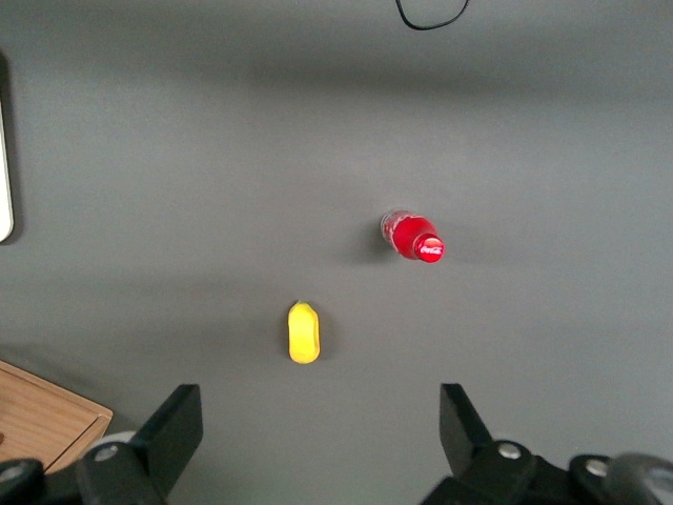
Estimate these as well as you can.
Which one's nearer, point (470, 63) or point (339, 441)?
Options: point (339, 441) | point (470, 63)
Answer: point (470, 63)
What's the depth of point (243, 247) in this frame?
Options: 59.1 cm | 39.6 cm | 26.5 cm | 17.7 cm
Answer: 59.1 cm
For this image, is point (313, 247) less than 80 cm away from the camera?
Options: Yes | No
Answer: Yes
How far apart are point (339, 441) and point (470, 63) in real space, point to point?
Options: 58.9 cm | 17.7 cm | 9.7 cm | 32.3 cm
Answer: 58.9 cm
